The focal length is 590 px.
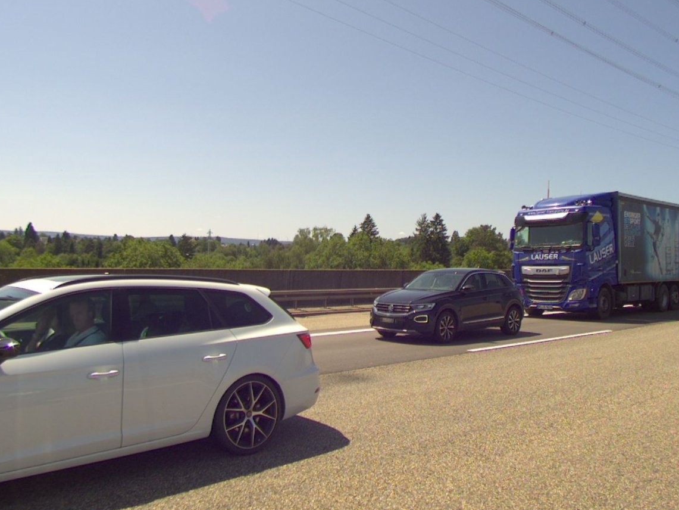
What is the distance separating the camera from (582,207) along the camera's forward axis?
1810cm

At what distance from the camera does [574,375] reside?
8546 mm

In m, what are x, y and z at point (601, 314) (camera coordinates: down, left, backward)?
(1.77, -8.05, -18.52)

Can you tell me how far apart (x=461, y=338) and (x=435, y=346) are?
1.57 metres

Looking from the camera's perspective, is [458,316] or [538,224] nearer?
[458,316]

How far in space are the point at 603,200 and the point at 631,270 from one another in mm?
2626

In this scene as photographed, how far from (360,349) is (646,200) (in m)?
14.2

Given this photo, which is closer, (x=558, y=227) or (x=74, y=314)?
(x=74, y=314)

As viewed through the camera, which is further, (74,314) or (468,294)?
(468,294)

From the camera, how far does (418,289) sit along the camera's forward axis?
507 inches

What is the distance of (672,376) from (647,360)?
1507 mm

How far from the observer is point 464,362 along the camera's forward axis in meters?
9.66

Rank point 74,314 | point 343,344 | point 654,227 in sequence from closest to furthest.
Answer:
point 74,314, point 343,344, point 654,227

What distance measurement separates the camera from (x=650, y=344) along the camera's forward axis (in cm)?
1210

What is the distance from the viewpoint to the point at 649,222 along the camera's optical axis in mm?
20828

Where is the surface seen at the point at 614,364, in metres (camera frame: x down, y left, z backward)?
(1.69, -4.36, -9.59)

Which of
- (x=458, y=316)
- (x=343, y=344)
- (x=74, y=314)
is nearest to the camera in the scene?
(x=74, y=314)

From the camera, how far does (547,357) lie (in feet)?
33.5

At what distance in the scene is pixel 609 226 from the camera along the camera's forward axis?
1887cm

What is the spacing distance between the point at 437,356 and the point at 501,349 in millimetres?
1816

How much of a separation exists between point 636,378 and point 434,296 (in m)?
4.51

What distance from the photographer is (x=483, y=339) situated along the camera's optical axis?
41.7ft

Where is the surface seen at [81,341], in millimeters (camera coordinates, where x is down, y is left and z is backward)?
(623, 1939, -4342)
